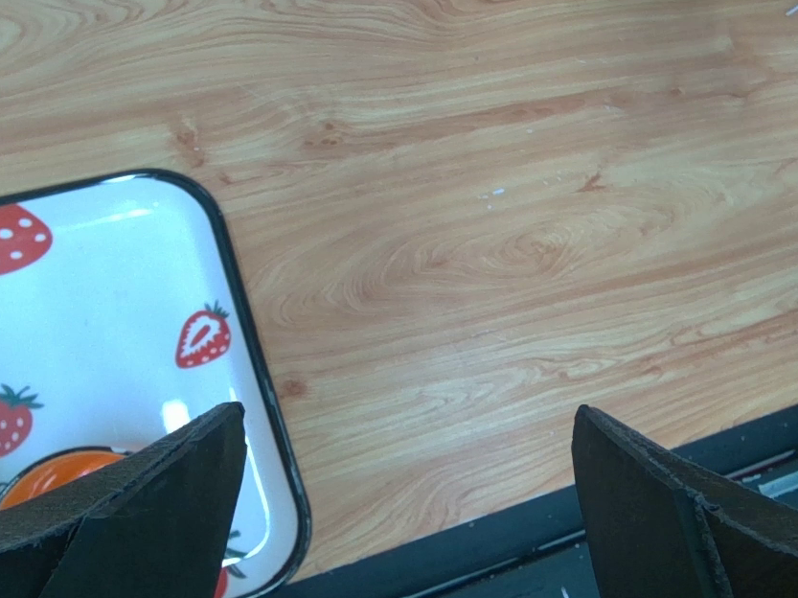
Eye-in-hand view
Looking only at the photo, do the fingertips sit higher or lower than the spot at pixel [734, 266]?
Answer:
In the photo, the fingertips appear lower than the spot at pixel [734, 266].
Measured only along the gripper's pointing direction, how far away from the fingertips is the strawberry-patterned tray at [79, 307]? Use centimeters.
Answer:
It's 17cm.
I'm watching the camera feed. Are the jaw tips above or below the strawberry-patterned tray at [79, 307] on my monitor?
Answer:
In the shot, the jaw tips are below the strawberry-patterned tray at [79, 307].
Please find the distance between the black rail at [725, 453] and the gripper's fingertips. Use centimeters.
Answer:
40cm from the fingertips.
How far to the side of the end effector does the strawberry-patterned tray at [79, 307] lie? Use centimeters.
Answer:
20cm to the left.
